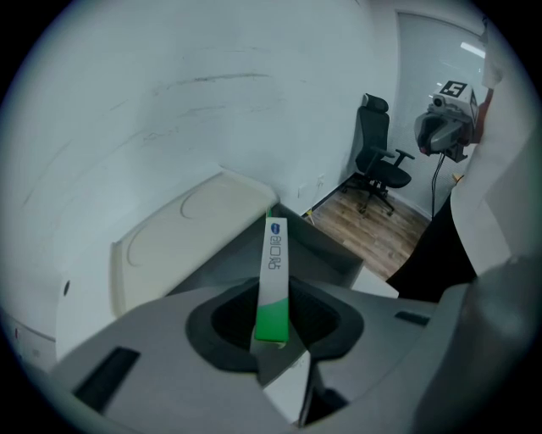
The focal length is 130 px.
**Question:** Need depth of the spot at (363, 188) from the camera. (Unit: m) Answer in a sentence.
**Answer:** It's 1.33 m away.

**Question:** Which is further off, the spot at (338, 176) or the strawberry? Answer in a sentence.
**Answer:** I can't spot any strawberry.

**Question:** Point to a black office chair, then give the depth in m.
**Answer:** (376, 157), 0.88 m

